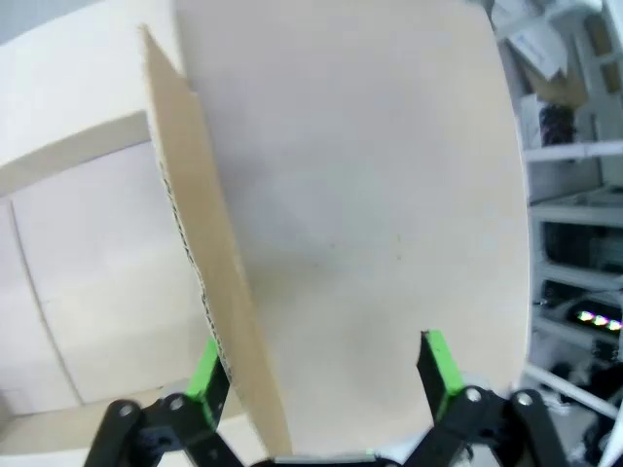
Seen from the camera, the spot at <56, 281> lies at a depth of 294 mm.
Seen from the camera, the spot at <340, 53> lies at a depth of 349 mm.
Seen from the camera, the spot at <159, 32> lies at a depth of 222 mm.
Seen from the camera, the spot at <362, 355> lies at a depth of 391 mm.
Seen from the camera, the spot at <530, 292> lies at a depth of 443 mm.
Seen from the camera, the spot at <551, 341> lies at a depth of 1581 mm.
